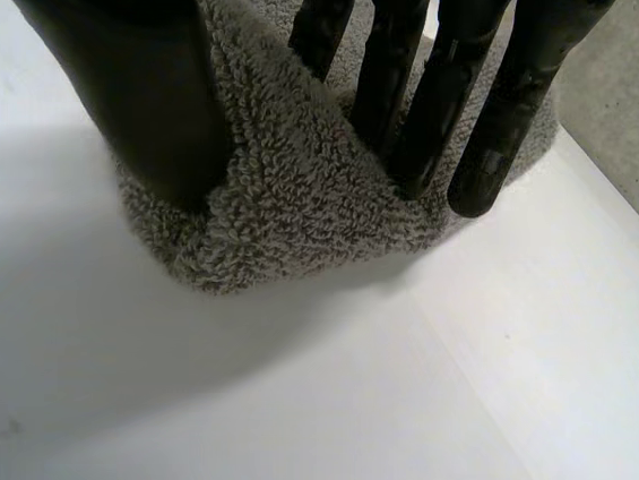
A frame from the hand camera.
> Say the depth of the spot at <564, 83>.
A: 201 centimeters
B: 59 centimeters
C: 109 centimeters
B
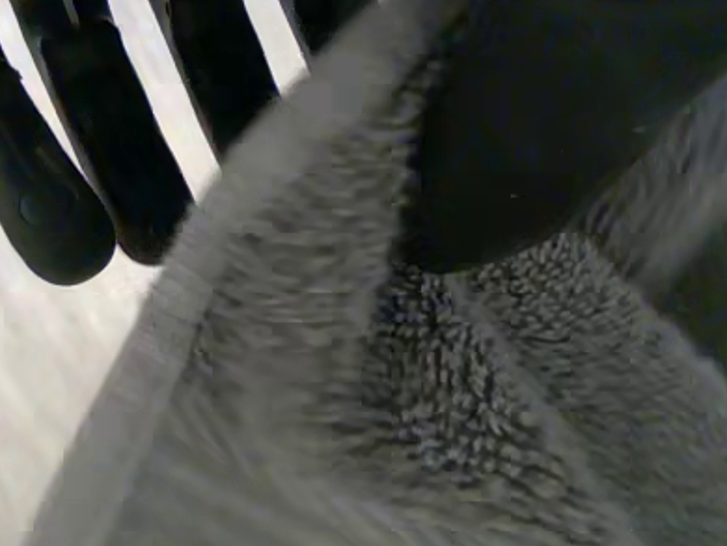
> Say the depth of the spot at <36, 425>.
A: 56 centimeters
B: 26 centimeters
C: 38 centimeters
A
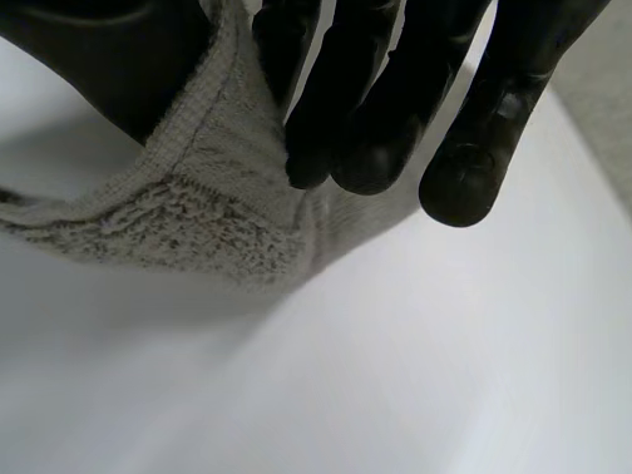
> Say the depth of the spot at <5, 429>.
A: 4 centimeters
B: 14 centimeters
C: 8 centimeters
B
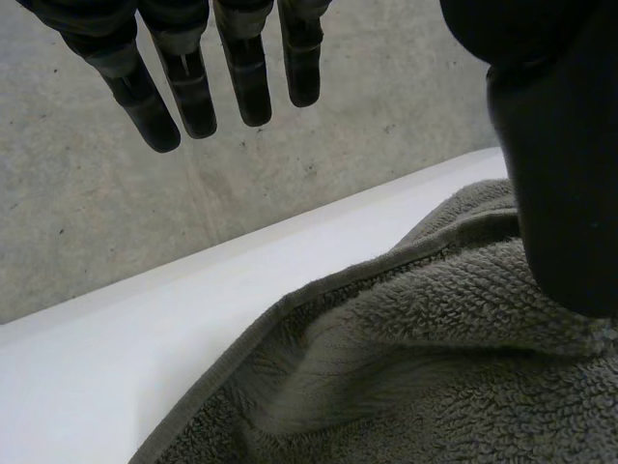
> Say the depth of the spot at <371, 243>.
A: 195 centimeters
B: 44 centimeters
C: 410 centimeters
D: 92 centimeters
B
